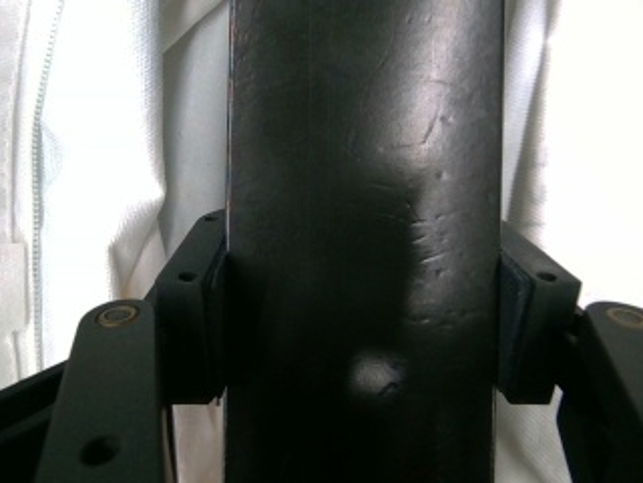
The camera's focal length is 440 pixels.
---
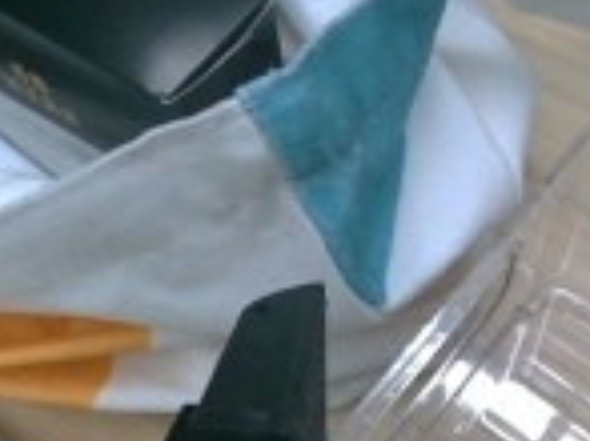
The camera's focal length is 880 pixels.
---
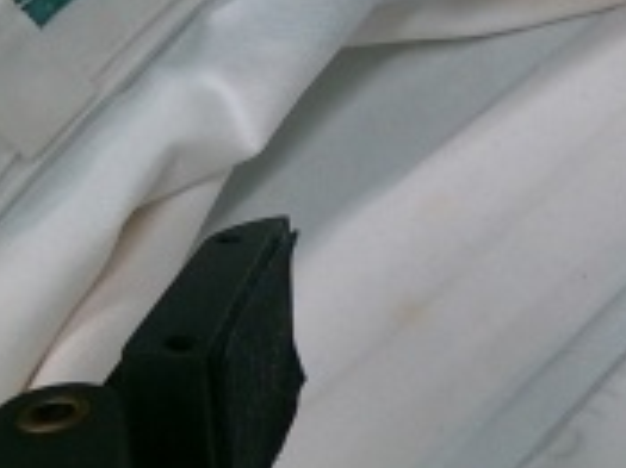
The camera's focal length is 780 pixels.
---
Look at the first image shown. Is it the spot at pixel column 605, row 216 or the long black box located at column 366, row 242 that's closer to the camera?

the long black box located at column 366, row 242

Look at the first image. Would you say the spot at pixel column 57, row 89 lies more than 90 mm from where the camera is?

yes

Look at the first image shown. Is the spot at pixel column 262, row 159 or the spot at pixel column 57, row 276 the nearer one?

the spot at pixel column 262, row 159

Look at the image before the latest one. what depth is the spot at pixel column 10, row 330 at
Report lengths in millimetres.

221 mm

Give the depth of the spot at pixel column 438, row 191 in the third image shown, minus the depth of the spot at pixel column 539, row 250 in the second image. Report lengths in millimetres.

-52 mm

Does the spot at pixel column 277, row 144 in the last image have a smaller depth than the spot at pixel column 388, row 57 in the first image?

no

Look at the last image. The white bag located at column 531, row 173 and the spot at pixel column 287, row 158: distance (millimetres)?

74 mm

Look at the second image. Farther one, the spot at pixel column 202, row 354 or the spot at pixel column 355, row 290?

the spot at pixel column 202, row 354

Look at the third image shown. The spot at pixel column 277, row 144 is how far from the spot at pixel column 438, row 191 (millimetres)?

54 mm

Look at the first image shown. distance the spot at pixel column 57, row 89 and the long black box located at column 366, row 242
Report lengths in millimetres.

103 mm

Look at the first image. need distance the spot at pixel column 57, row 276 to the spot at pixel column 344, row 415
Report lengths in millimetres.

94 mm

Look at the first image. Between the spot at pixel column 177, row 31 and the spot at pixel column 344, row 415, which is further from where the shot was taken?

the spot at pixel column 177, row 31

